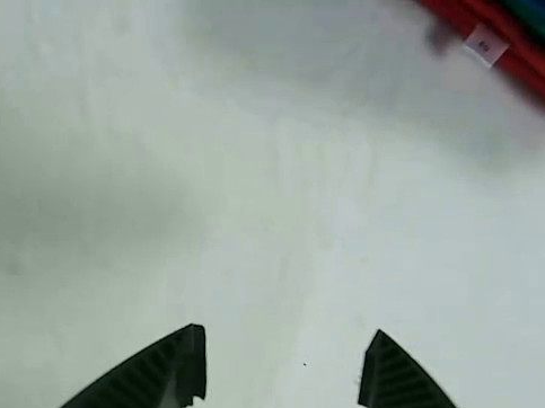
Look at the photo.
### distance from camera to the small tag, in mm? Roughly is fine.
194 mm

### How long do you think the small tag is, in mm? Roughly is fine.
14 mm

